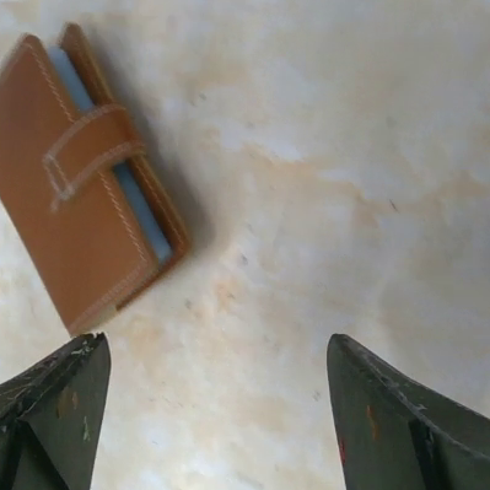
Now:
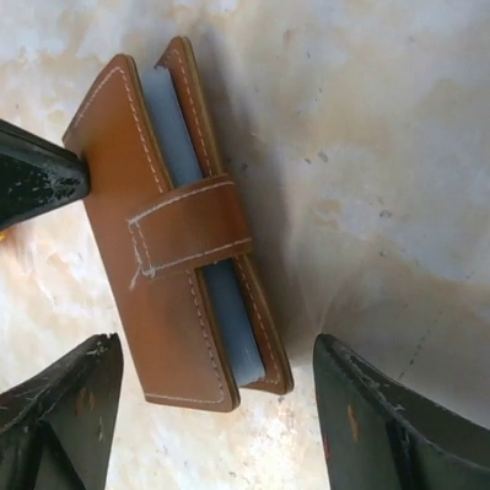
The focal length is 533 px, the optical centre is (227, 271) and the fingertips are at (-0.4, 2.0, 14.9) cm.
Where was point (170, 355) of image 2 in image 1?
[89, 273]
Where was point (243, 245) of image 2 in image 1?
[139, 146]
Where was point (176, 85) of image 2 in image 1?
[71, 58]
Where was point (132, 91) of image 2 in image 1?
[40, 59]
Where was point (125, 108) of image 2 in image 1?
[36, 75]
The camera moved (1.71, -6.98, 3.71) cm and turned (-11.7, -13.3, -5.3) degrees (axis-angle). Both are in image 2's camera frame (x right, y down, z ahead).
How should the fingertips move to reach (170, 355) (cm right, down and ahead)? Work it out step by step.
Same point in image 1: (89, 273)
Lens distortion: small
With the camera's turn undone = (89, 273) rotated by (11.7, 13.3, 5.3) degrees = (220, 157)
Parallax in y = 157 - 355 = -198 px
Pixels from centre = 157 - 271 = -114 px
Depth = (focal length * move down - pixels from centre * move ahead) / parallax = (533 * (-6.98) - (-114) * 3.71) / (-198) = (-3720.34 - (-422.94)) / (-198) = -3297.4 / (-198) = 16.7 cm
Right of the camera = (x - centre x) * depth / focal length = (170 - 227) * 16.7 / 533 = -1.8 cm
Down from the camera = (y - centre y) * depth / focal length = (355 - 271) * 16.7 / 533 = 2.6 cm
Offset = (right, down, depth) - fingertips = (-1.8, 2.6, 16.7) - (-0.4, 2.0, 14.9) = (-1.4, 0.6, 1.8) cm
Between the fingers? maybe
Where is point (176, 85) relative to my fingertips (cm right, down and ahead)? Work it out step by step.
Same point in image 1: (71, 58)
Lens distortion: small
With the camera's turn undone = (71, 58) rotated by (11.7, 13.3, 5.3) degrees = (216, -80)
Parallax in y = -80 - 85 = -165 px
Pixels from centre = -80 - 271 = -351 px
Depth = (focal length * move down - pixels from centre * move ahead) / parallax = (533 * (-6.98) - (-351) * 3.71) / (-165) = (-3720.34 - (-1302.21)) / (-165) = -2418.13 / (-165) = 14.7 cm
Right of the camera = (x - centre x) * depth / focal length = (176 - 227) * 14.7 / 533 = -1.4 cm
Down from the camera = (y - centre y) * depth / focal length = (85 - 271) * 14.7 / 533 = -5.1 cm
Offset = (right, down, depth) - fingertips = (-1.4, -5.1, 14.7) - (-0.4, 2.0, 14.9) = (-1.0, -7.1, -0.2) cm
Between the fingers? no
